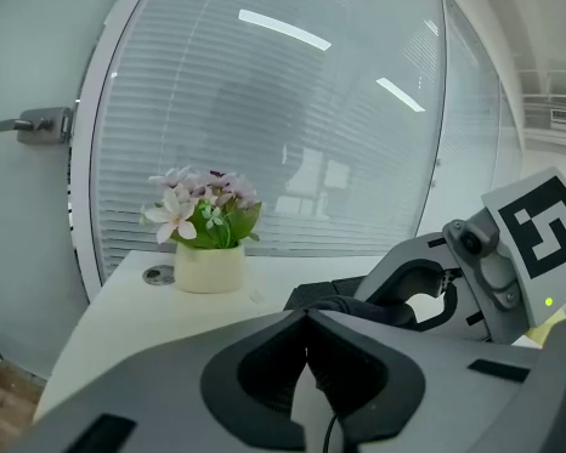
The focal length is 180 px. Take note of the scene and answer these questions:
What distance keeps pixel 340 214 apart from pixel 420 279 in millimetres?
403

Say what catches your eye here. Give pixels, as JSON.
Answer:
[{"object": "handle", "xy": [35, 125]}]

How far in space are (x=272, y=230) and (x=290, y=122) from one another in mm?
275

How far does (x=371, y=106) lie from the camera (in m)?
0.446

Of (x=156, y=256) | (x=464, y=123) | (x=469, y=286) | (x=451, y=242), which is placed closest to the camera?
(x=469, y=286)

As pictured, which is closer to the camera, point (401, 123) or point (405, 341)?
point (405, 341)

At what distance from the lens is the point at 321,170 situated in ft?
1.540

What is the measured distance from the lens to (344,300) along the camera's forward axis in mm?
121

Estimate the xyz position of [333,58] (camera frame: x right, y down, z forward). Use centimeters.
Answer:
(12.2, -44.9, 37.3)

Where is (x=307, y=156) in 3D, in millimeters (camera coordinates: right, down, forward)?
(61, -180, 446)

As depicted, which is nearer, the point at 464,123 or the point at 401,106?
the point at 401,106

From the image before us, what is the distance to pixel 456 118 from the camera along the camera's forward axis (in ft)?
1.856

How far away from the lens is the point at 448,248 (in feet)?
0.386

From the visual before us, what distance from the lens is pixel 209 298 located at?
284 millimetres

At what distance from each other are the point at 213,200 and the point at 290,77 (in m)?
0.351

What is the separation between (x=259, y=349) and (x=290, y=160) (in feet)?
1.404

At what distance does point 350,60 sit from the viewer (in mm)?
384

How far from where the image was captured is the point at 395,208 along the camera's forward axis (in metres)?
0.596
